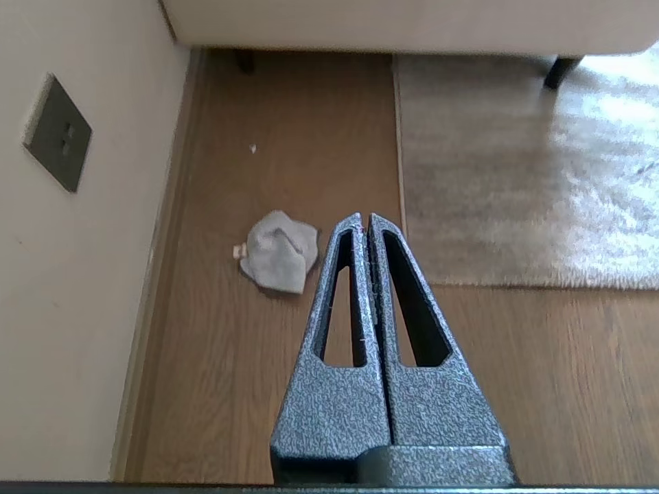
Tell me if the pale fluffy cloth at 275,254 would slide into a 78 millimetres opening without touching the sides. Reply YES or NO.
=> NO
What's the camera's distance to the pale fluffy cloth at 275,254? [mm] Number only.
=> 732
